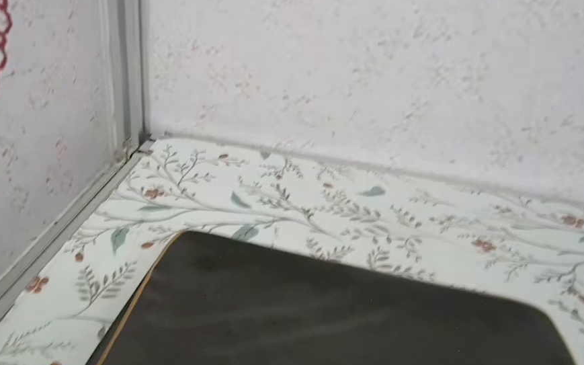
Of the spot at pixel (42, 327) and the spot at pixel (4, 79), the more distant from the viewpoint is the spot at pixel (4, 79).
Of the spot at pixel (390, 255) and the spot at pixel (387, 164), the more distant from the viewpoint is the spot at pixel (387, 164).
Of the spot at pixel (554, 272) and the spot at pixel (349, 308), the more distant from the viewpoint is the spot at pixel (554, 272).
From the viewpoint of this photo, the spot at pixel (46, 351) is 22.6 cm away.
